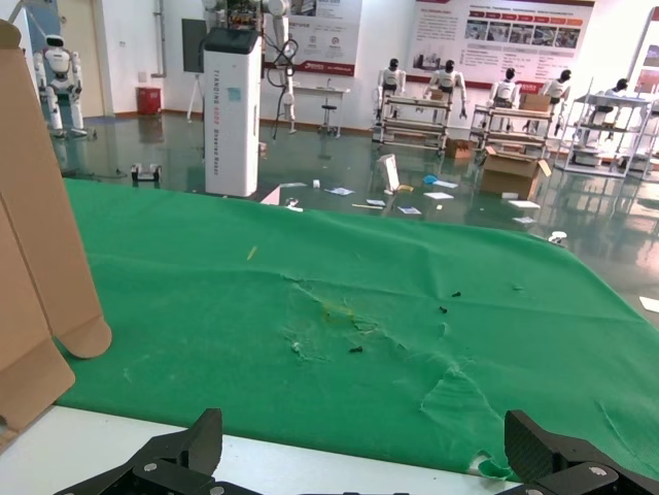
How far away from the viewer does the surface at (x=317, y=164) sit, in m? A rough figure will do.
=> 4.55
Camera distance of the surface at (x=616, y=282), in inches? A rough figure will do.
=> 98
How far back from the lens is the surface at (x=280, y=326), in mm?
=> 451
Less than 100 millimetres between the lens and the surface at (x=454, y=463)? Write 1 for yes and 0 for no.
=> 0
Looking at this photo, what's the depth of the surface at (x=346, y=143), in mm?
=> 5739
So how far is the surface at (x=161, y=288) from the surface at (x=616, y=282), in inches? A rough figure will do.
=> 111
